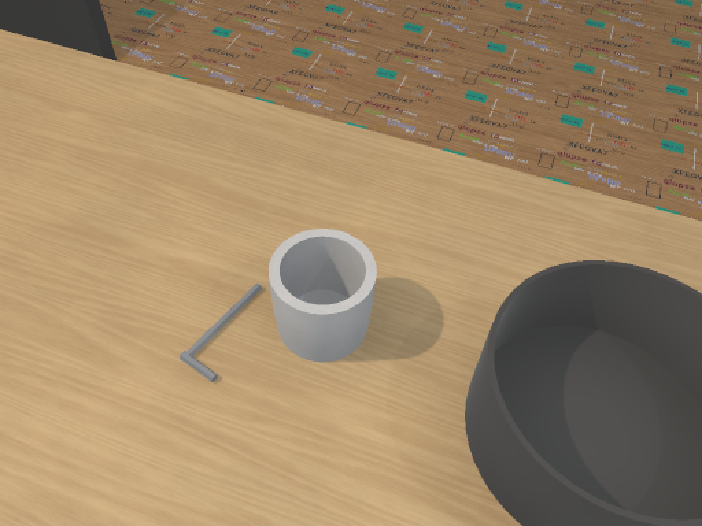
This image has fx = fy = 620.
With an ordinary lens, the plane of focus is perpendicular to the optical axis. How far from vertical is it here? 52°
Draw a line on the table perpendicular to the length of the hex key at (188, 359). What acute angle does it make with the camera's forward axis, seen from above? 54°
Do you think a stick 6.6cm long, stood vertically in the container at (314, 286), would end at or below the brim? no
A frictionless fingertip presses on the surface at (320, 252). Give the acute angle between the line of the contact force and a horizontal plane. 1°
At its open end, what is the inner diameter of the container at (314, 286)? 3.9cm
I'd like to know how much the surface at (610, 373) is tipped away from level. 0°
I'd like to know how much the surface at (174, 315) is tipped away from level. 0°
